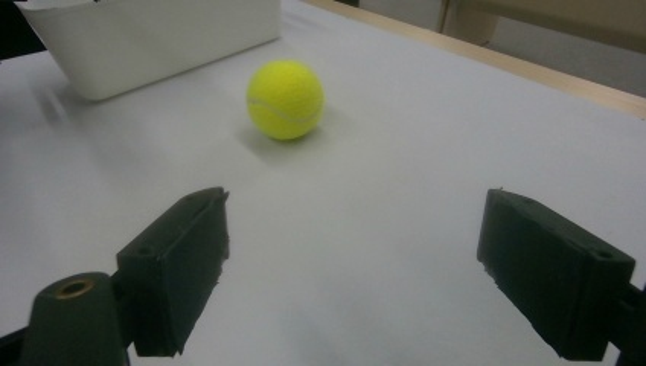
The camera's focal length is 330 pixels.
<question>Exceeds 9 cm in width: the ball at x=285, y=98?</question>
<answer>Nope.</answer>
